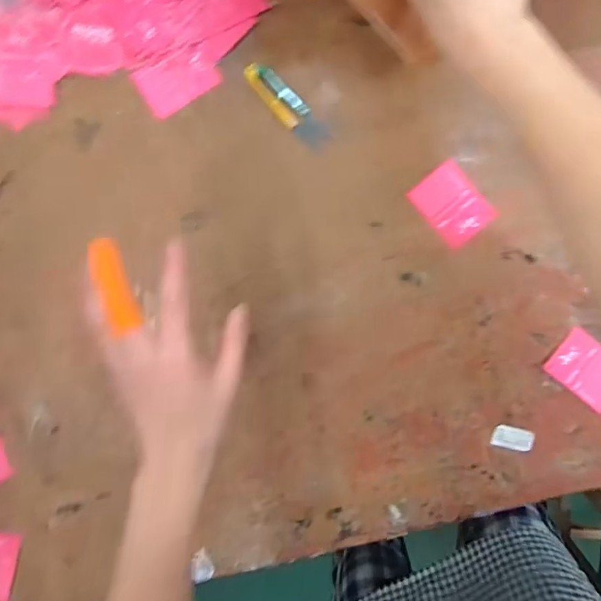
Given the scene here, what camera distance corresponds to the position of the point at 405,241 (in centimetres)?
48.4

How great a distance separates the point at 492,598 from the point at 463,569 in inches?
2.39

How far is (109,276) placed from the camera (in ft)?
1.202

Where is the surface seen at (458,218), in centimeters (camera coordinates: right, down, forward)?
(15.3, -8.0, 47.2)

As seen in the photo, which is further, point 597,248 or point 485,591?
point 485,591

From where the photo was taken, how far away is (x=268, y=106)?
478 millimetres

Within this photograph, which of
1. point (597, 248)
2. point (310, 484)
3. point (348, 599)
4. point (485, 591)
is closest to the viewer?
point (597, 248)

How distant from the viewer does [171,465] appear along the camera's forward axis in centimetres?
37.3

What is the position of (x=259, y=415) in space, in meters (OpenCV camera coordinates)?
(-0.039, 0.114, 0.523)

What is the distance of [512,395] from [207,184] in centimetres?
36.5

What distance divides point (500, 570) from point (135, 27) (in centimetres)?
75.5

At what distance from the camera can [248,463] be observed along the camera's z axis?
1.753ft

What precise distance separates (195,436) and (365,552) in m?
0.578

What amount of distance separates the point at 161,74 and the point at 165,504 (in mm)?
378

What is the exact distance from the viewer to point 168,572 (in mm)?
370

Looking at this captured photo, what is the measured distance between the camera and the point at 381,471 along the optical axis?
1.706 feet

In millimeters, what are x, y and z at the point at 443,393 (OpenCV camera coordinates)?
(144, 92, 502)

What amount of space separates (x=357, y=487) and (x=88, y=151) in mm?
426

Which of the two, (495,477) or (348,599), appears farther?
(348,599)

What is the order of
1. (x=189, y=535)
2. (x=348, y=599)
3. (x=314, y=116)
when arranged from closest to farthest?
(x=189, y=535) → (x=314, y=116) → (x=348, y=599)

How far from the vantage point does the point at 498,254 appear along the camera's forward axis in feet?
1.558

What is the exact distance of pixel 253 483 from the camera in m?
0.538

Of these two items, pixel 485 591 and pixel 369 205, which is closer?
pixel 369 205
